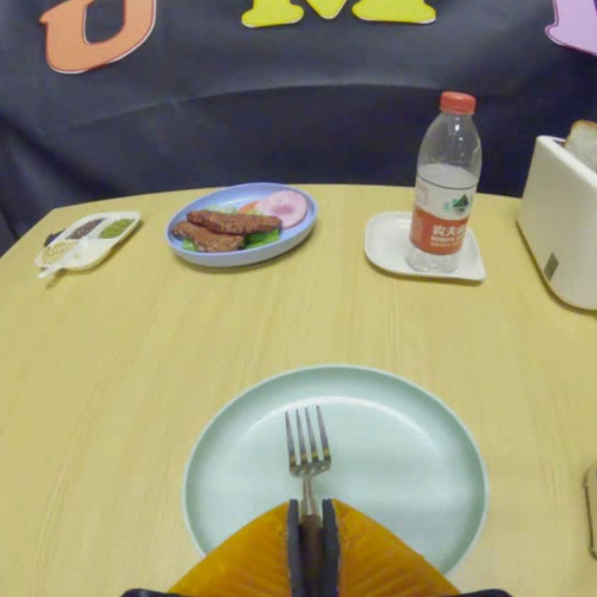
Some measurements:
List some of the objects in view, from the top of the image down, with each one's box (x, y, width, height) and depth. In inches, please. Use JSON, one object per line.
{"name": "plastic water bottle", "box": [407, 91, 74, 182], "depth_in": 12.3}
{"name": "blue oval plate", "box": [164, 182, 154, 85], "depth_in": 21.7}
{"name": "brown cooked meat", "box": [187, 210, 94, 25], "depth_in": 18.4}
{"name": "white square plate", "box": [364, 212, 122, 69], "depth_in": 18.1}
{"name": "light green plate", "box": [183, 365, 304, 207], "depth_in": 10.5}

